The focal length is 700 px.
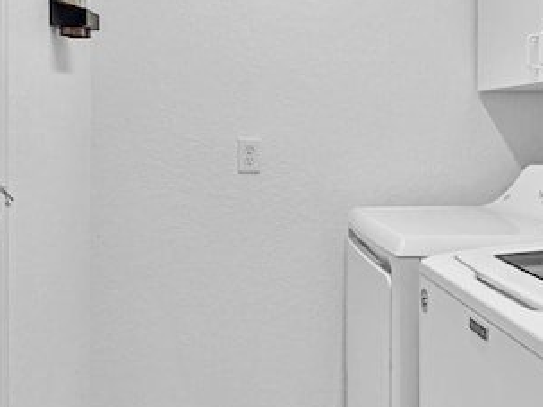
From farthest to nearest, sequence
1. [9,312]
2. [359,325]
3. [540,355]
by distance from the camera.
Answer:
[359,325] → [9,312] → [540,355]

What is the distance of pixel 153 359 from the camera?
2.69m

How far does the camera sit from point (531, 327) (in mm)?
1138

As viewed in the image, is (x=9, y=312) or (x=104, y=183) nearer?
(x=9, y=312)

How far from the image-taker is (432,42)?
2.64 m

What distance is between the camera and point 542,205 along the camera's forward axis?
2362 mm

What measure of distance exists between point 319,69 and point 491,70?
1.98 ft

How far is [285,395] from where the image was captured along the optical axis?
273 cm

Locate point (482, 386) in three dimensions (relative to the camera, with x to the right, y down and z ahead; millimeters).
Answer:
(379, 327, 1338)

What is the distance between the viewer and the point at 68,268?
2.26 m

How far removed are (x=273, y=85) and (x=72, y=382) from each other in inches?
49.6

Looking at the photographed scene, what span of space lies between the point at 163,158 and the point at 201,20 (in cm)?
53

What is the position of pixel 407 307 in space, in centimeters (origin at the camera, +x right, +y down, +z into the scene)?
(35, 27, 189)

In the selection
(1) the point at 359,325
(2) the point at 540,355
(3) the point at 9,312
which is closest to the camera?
(2) the point at 540,355

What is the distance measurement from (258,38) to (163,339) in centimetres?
119

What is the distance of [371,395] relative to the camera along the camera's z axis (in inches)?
86.3

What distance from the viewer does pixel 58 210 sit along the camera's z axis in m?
2.08

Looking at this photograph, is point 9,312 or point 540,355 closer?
point 540,355

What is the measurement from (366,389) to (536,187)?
0.89 metres

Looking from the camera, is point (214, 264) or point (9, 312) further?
point (214, 264)

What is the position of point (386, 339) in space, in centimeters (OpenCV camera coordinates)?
(31, 37, 200)

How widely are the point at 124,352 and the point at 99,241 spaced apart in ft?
1.41

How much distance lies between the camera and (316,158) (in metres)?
2.65
